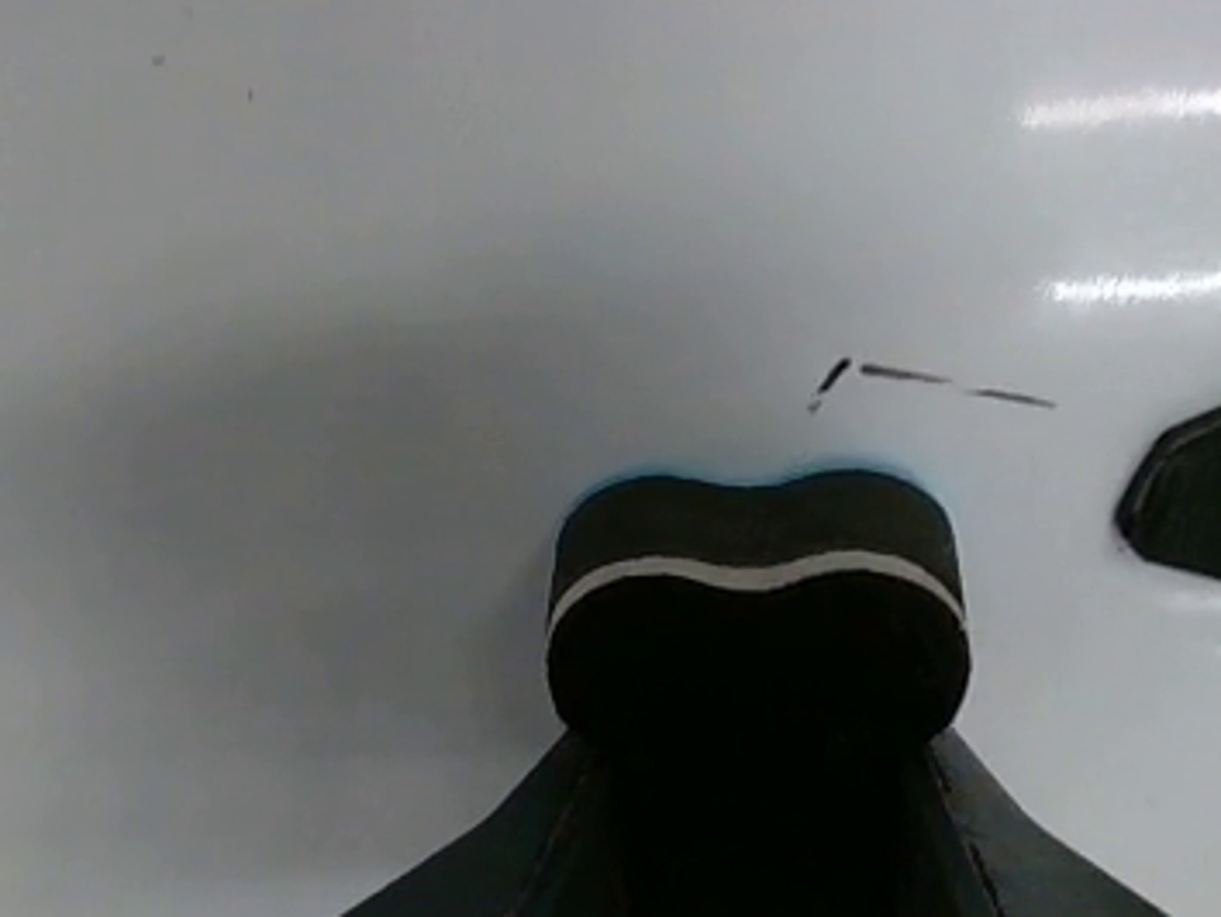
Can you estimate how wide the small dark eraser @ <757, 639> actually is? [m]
0.024
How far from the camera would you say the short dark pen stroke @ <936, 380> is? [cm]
12.4
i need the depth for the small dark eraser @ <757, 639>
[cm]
12.6
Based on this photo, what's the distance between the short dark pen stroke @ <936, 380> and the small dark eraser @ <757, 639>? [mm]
29
